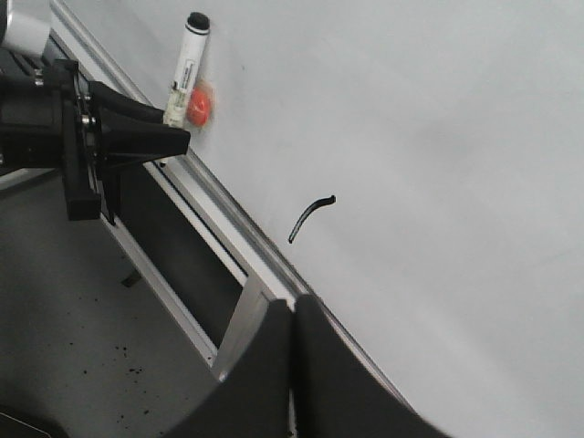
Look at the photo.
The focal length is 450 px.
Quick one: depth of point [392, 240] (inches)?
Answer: 10.3 in
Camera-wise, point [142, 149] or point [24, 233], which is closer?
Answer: Point [142, 149]
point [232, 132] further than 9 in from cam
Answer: Yes
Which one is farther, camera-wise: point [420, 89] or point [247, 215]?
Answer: Point [247, 215]
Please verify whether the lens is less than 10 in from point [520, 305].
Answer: Yes
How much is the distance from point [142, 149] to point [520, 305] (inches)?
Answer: 10.5 in
